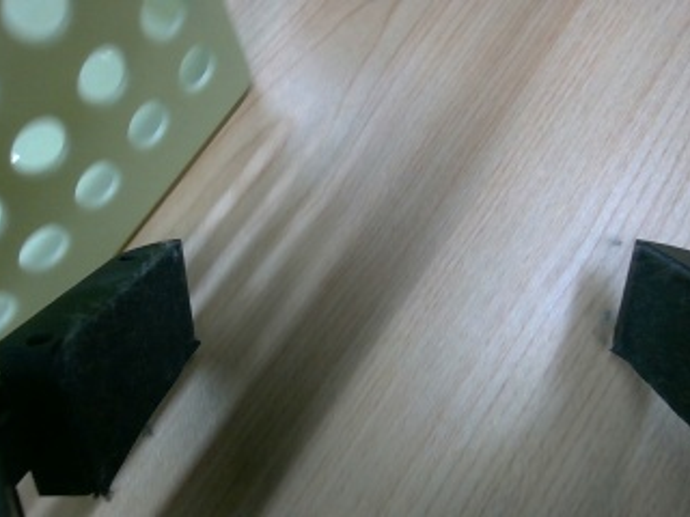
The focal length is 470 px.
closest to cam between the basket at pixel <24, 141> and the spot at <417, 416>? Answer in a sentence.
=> In the depth comparison of the basket at pixel <24, 141> and the spot at <417, 416>, the closer one is the basket at pixel <24, 141>.
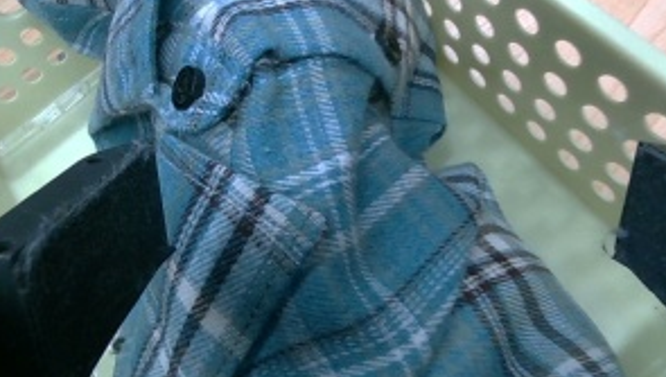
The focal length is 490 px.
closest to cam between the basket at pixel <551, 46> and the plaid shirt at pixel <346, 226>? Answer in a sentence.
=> In the depth comparison of the basket at pixel <551, 46> and the plaid shirt at pixel <346, 226>, the closer one is the plaid shirt.
